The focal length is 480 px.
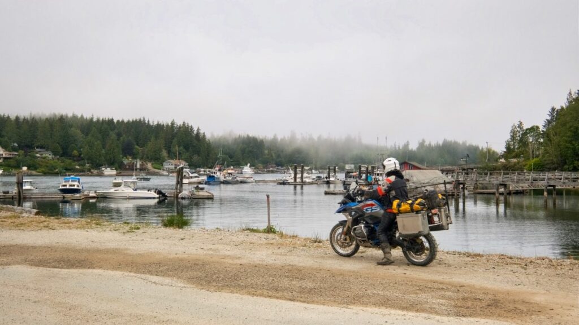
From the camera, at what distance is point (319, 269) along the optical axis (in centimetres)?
855

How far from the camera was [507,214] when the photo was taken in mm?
42906

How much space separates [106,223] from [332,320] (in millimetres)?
13600

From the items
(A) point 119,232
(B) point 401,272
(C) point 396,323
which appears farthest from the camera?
(A) point 119,232

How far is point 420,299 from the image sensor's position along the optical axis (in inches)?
258

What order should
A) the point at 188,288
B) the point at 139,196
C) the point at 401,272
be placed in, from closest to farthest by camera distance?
the point at 188,288 → the point at 401,272 → the point at 139,196

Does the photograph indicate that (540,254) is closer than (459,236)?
Yes

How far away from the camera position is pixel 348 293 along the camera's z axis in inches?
271

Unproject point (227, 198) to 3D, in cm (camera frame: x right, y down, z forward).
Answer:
(-844, 489, 6550)

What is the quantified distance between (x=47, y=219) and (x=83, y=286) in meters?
11.8

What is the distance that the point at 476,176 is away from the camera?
2554 inches

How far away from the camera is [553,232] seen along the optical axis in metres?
29.4

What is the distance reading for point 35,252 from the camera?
10219 millimetres

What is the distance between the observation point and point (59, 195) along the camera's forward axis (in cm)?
5850

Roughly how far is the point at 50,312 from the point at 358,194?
19.5ft

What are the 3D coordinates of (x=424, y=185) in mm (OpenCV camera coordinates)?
(15410, 2606, 54688)

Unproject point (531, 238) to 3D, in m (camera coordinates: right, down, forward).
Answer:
(13.45, 4.22, 26.69)

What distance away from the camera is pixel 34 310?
5.95 metres

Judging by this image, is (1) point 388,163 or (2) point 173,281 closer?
(2) point 173,281

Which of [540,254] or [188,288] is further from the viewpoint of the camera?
[540,254]

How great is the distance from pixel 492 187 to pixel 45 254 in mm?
80033

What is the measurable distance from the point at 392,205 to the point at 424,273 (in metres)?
1.35

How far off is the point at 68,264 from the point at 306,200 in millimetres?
54088
